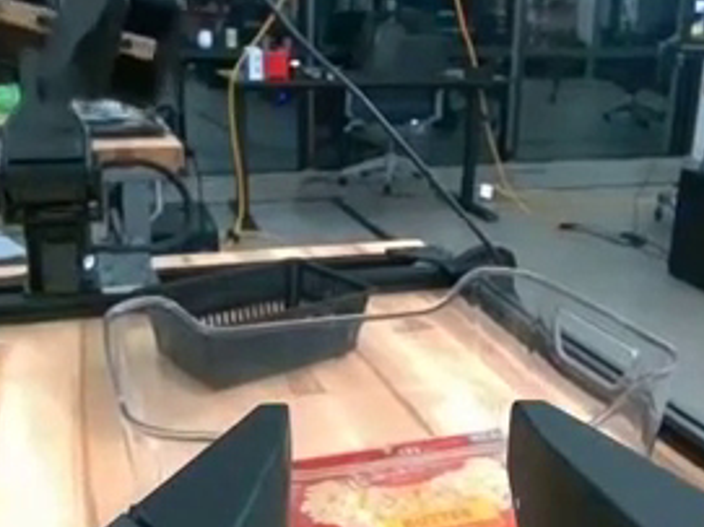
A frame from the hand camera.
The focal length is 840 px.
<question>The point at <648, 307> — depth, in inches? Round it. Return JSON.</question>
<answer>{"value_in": 131}</answer>
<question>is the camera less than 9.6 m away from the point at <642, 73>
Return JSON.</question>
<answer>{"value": true}</answer>
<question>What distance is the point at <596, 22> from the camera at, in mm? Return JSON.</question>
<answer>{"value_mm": 5189}</answer>
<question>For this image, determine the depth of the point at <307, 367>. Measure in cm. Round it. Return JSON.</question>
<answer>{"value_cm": 64}</answer>
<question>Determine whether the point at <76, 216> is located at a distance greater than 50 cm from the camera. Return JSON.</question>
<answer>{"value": true}</answer>
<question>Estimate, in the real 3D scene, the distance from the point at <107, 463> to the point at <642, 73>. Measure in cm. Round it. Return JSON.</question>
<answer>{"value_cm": 536}</answer>
